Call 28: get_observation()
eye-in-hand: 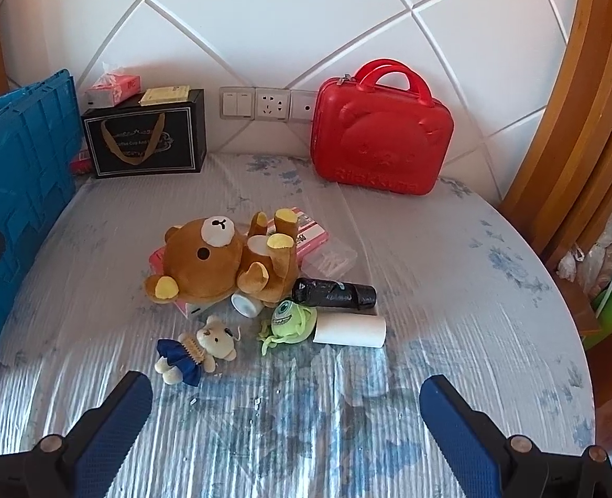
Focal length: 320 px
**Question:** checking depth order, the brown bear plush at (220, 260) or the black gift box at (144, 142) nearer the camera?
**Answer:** It's the brown bear plush.

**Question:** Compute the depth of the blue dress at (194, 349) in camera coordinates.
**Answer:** It's about 382 mm away.

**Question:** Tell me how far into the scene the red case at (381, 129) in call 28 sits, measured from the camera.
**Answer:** Around 617 mm.

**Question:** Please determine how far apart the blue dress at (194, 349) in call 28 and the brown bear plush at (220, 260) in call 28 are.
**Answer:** About 124 mm, straight-line.

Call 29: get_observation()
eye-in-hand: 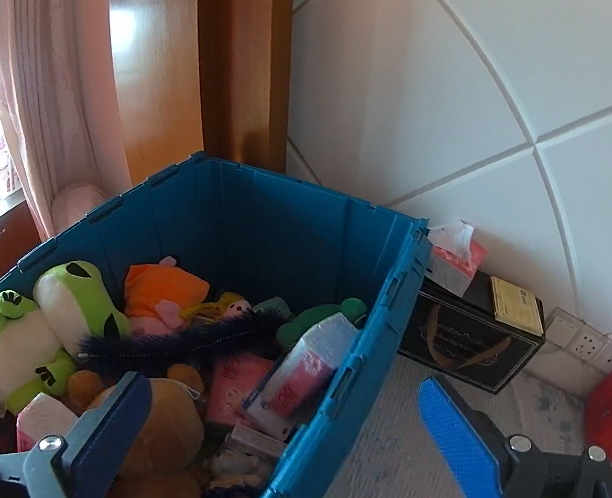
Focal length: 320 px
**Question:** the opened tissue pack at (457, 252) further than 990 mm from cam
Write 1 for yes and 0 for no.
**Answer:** 0

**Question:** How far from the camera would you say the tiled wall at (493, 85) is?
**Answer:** Looks like 397 mm.

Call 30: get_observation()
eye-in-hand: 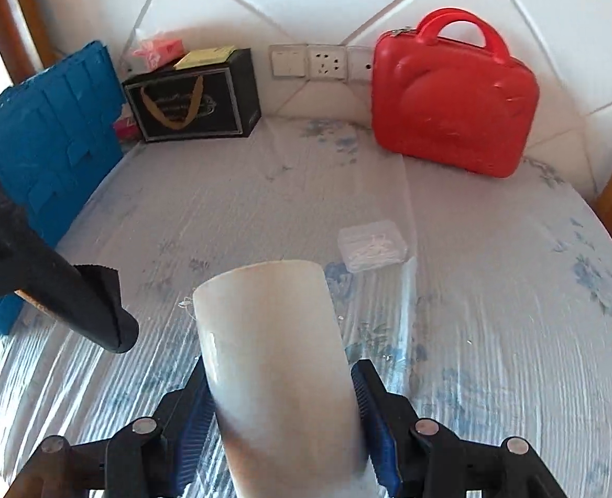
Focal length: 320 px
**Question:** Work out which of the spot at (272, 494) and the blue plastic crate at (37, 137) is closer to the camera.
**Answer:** Closer: the spot at (272, 494)

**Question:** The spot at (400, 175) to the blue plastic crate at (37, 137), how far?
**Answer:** Roughly 641 mm.

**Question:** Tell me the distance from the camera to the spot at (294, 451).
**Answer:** Depth: 75 mm.

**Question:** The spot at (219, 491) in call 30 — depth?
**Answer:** 261 mm or so.

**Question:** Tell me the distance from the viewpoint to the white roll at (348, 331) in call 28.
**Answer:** The white roll at (348, 331) in call 28 sits about 428 mm away.

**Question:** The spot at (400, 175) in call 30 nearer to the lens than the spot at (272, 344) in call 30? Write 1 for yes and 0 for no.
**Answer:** 0

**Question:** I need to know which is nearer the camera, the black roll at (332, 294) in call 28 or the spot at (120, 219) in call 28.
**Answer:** The black roll at (332, 294) in call 28 is in front.

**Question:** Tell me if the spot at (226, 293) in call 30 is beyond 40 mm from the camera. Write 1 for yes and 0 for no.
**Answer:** 1

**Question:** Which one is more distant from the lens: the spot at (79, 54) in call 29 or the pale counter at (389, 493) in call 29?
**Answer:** The more distant is the spot at (79, 54) in call 29.

